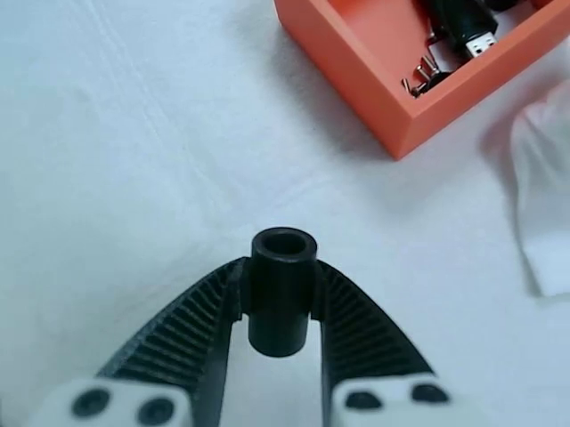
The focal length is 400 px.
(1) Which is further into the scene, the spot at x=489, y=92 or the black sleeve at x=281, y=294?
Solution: the spot at x=489, y=92
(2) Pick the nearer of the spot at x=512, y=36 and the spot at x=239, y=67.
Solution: the spot at x=512, y=36
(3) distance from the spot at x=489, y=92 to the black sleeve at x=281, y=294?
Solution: 14.3 centimetres
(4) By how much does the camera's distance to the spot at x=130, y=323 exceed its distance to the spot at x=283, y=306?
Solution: 7.5 centimetres
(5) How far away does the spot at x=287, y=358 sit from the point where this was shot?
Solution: 18.5 centimetres
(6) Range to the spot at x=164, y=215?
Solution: 20.8 centimetres
